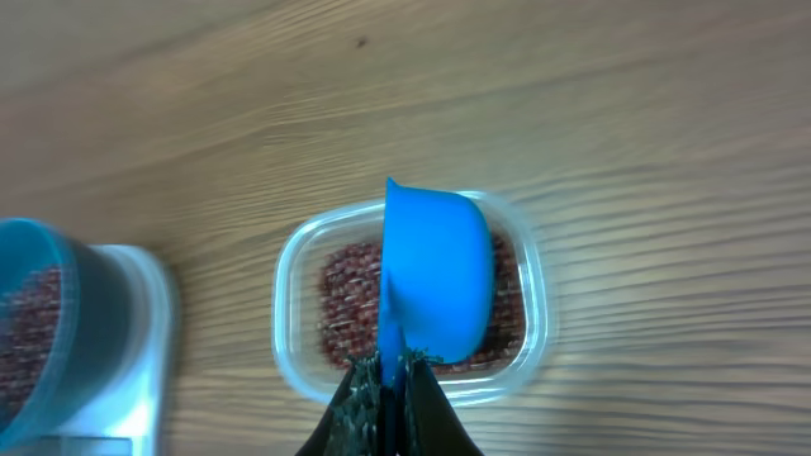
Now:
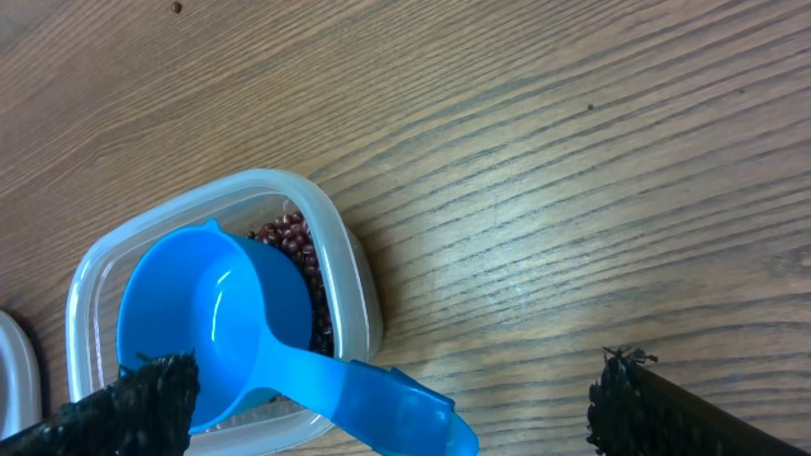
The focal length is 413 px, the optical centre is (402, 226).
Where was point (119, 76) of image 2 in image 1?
[295, 84]
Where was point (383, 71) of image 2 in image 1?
[543, 133]
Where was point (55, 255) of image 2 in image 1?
[203, 218]
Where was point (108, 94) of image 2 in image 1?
[282, 96]
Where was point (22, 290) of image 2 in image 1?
[164, 241]
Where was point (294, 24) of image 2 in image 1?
[468, 80]
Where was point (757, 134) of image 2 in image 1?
out of view
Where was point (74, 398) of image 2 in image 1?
[274, 335]
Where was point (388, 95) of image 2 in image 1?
[545, 153]
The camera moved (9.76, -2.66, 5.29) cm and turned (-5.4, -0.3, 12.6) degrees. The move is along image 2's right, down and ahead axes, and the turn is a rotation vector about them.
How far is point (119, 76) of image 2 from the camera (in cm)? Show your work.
In image 1: (295, 84)
Lens distortion: small
With the camera's turn undone = (295, 84) rotated by (5.4, 0.3, -12.6) degrees = (260, 67)
Disparity in x = 260 − 119 = 141 px
Pixels from centre = 260 − 402 = -142 px
Depth = (focal length × move right − pixels from centre × move ahead) / disparity = (413 × 9.76 − (-142) × 5.29) / 141 = (4030.88 − (-751.18)) / 141 = 4782.06 / 141 = 33.9 cm
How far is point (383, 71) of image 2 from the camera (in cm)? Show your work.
In image 1: (543, 133)
Lens distortion: small
With the camera's turn undone = (543, 133) rotated by (5.4, 0.3, -12.6) degrees = (521, 61)
Disparity in x = 521 − 383 = 138 px
Pixels from centre = 521 − 402 = 119 px
Depth = (focal length × move right − pixels from centre × move ahead) / disparity = (413 × 9.76 − 119 × 5.29) / 138 = (4030.88 − 629.51) / 138 = 3401.37 / 138 = 24.6 cm
